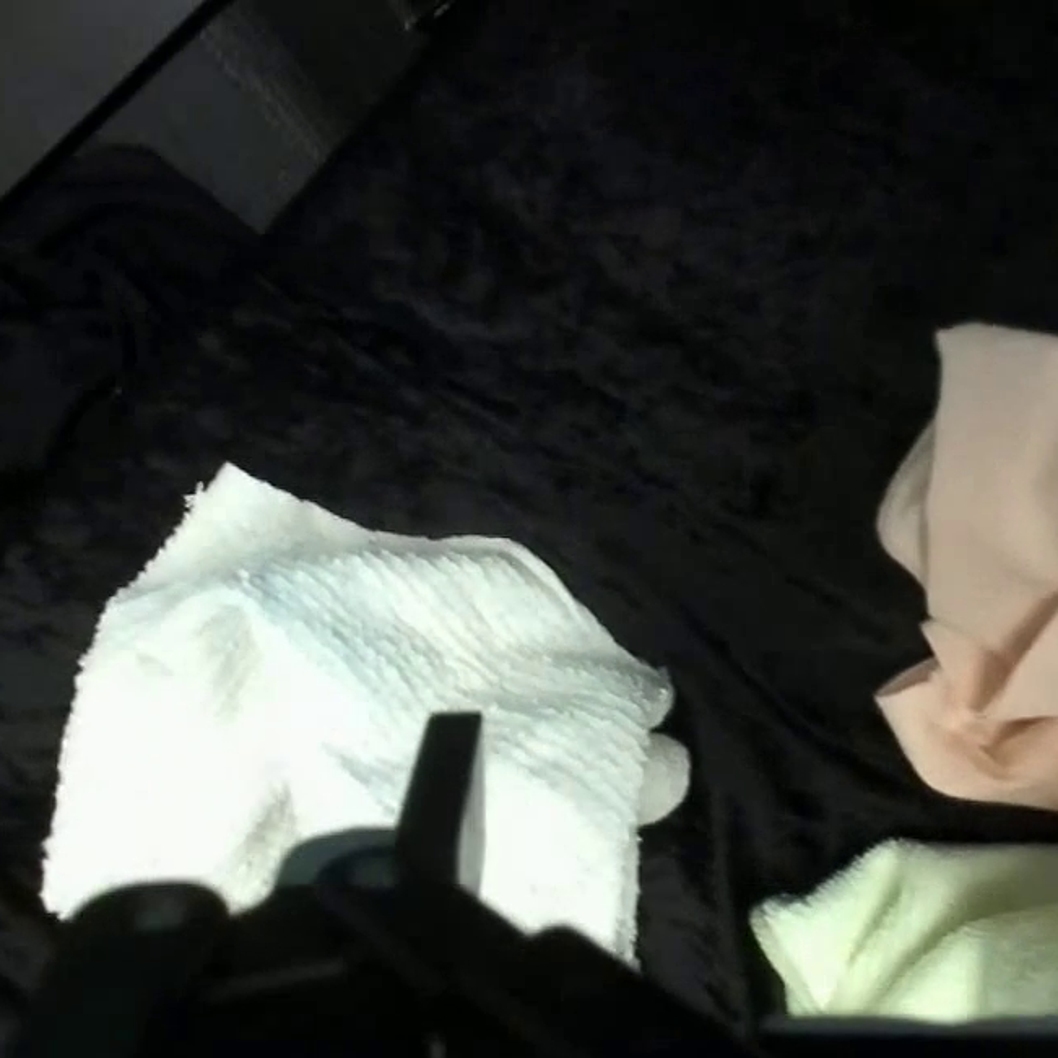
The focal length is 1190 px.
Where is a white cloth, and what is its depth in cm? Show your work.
Pixel: (220, 685)
Opposite edges: (79, 685), (652, 728)
Size in pixels = √((652 - 79)² + (728 - 685)²) = 575 px
Actual size ≈ 15.7 cm
Depth = focal length × actual size / size in pixels = 1190 × 15.7 / 575 = 32.5 cm
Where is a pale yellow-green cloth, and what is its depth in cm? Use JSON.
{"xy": [951, 933], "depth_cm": 31.5}
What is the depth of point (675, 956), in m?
0.359
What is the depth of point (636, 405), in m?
0.314
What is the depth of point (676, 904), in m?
0.353
